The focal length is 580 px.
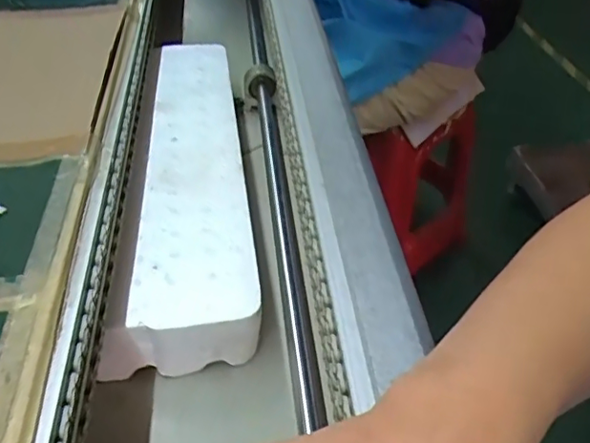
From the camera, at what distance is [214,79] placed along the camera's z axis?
2.126ft

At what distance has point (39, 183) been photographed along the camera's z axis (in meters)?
0.393

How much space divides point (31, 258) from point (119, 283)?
7.2cm

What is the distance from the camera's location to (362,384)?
0.930ft

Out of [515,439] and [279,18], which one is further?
[279,18]

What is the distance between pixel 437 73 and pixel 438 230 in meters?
0.562

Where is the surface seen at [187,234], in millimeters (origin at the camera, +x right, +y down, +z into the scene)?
(-84, 10, 452)

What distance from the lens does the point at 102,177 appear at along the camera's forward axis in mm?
413

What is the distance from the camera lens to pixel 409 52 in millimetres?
950

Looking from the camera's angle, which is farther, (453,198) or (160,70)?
(453,198)

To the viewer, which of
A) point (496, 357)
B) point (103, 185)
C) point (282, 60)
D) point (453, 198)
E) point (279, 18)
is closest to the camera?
point (496, 357)

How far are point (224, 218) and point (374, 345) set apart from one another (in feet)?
0.677

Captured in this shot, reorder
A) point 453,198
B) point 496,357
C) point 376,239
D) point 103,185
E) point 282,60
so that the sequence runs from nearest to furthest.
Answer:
point 496,357 < point 376,239 < point 103,185 < point 282,60 < point 453,198

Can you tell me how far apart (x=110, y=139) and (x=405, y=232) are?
1021 millimetres

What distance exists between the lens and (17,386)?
27.2cm

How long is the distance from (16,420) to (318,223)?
0.205 metres

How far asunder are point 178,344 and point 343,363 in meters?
0.140

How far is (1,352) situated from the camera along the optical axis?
0.286 m

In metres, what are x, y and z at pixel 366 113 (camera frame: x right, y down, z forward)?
(0.117, -0.178, 0.948)

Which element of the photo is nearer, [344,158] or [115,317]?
[115,317]

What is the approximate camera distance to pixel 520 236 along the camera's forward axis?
1.543m

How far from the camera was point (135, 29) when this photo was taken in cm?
61.7

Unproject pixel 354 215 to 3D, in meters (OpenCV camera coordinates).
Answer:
(0.039, -0.004, 0.375)
